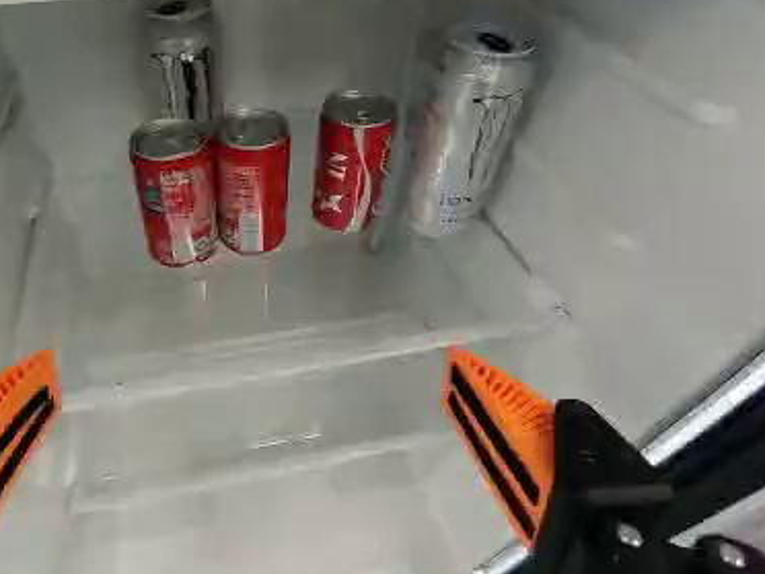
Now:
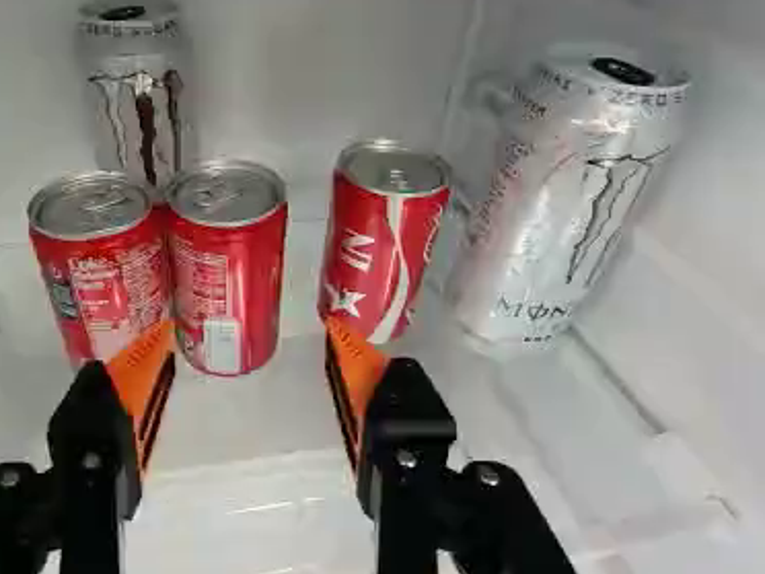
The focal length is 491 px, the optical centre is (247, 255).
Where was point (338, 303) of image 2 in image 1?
[325, 203]
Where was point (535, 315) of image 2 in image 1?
[453, 203]
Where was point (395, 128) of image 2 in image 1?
[359, 82]
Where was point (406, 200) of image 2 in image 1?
[366, 129]
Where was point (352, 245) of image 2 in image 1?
[333, 162]
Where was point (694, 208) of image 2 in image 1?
[545, 127]
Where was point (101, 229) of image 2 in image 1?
[178, 153]
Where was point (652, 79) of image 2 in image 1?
[510, 47]
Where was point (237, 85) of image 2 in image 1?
[248, 52]
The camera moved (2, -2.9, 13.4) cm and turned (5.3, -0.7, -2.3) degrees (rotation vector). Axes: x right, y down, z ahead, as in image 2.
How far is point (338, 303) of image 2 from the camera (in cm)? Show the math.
Match in image 1: (325, 203)
Lens distortion: small
With the camera's turn undone = (325, 203) rotated by (-5.3, 0.7, 2.3) degrees = (332, 252)
Parallax in y = 252 - 303 = -51 px
Pixels from centre = 252 - 255 = -3 px
Depth = (focal length * move down - pixels from centre * move ahead) / parallax = (491 * (-2.9) - (-3) * 13.4) / (-51) = (-1423.9 - (-40.2)) / (-51) = -1383.7 / (-51) = 27.1 cm
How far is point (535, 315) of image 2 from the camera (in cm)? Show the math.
Match in image 1: (453, 203)
Lens distortion: small
With the camera's turn undone = (453, 203) rotated by (-5.3, 0.7, 2.3) degrees = (460, 257)
Parallax in x = 460 - 535 = -75 px
Pixels from centre = 460 - 247 = 213 px
Depth = (focal length * move right - pixels from centre * move ahead) / parallax = (491 * 2 - 213 * 13.4) / (-75) = (982 - 2854.2) / (-75) = -1872.2 / (-75) = 25.0 cm
